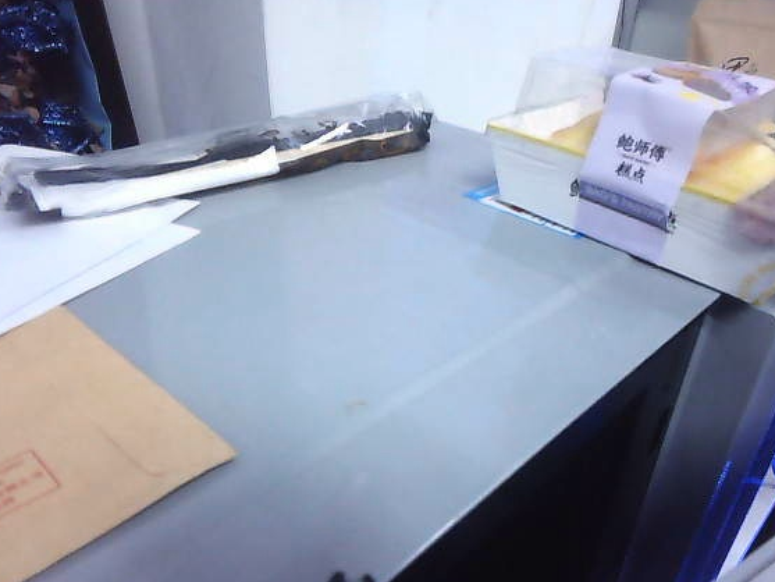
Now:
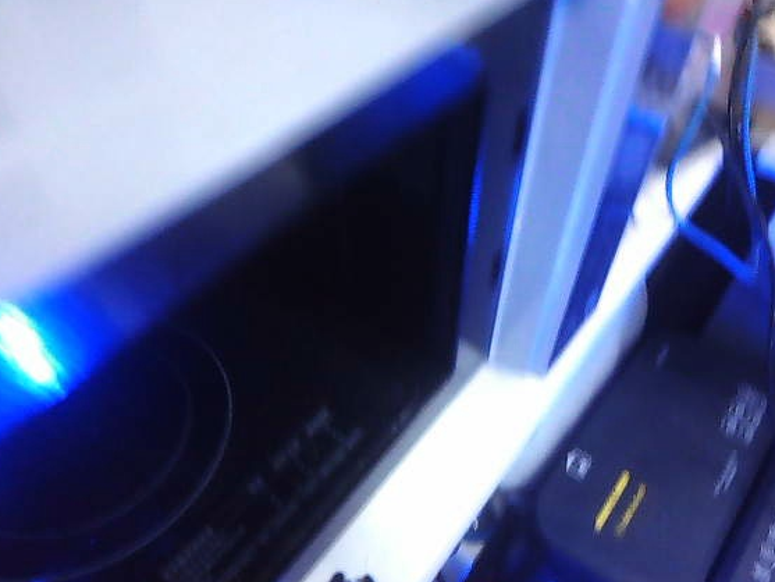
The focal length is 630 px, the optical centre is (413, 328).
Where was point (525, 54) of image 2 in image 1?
[674, 367]
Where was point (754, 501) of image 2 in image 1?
out of view
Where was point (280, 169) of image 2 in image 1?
[491, 504]
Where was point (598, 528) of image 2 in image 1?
out of view
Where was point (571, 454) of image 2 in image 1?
out of view
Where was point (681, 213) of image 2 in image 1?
out of view
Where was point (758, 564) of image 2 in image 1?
out of view
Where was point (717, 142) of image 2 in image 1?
out of view
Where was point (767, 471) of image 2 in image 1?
out of view
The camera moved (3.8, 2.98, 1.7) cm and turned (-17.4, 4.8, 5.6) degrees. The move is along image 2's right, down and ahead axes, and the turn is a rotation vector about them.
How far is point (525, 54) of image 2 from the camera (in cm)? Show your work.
In image 1: (674, 367)
Lens distortion: small
With the camera's turn undone = (674, 367) rotated by (17.4, -4.8, -5.6) degrees = (615, 151)
Parallax in y = 151 - 54 = 97 px
Pixels from centre = 151 - 328 = -177 px
Depth = (focal length × move down - pixels from centre × move ahead) / parallax = (630 × 2.98 - (-177) × 1.7) / 97 = (1877.4 - (-300.9)) / 97 = 2178.3 / 97 = 22.5 cm
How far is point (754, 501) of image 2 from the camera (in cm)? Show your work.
In image 1: out of view, so can't triangulate
Depth by eye ≈ 62.6 cm
